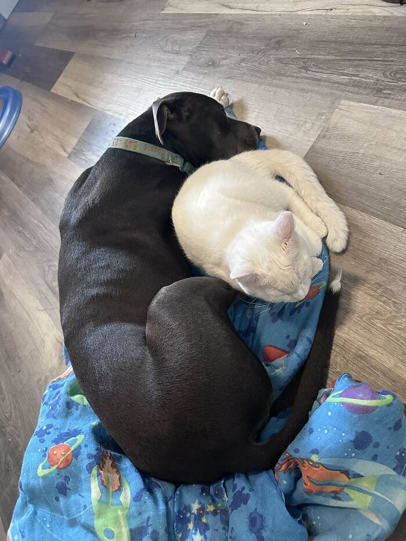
Input: camera to the sleeping dog at [165, 309] distance pls
Measure in cm. Leave out the unit.
Output: 85.4
Input: Report the point-to-point distance between the white cat at [259, 222] and the sleeping dog at [165, 309]. Measure in cm. Leave out the unit.
Output: 22.4
Input: Tell me how far into the scene the white cat at [259, 222] sits, measured from the camera. Measure in cm. Leave out the unit.
Output: 89.8
Input: How far back from the lens is the point at [352, 300], in cm? Leave out the unit.
Output: 91.0
Input: Tell me the distance between the camera and the point at [20, 355]. Measure in cm. Leave out the unit.
Output: 131.0
Input: Depth reading at the point at [272, 274], in cm? Leave out the unit.
Output: 82.1
